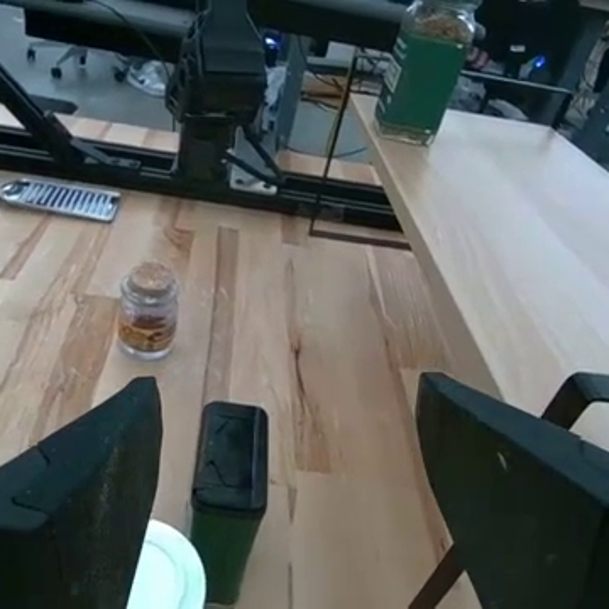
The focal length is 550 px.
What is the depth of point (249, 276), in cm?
50.0
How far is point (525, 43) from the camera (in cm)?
223.4
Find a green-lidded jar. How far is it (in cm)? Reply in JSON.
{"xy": [437, 34], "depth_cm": 35.9}
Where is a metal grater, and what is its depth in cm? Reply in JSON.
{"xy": [68, 200], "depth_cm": 55.1}
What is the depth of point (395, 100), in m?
0.39
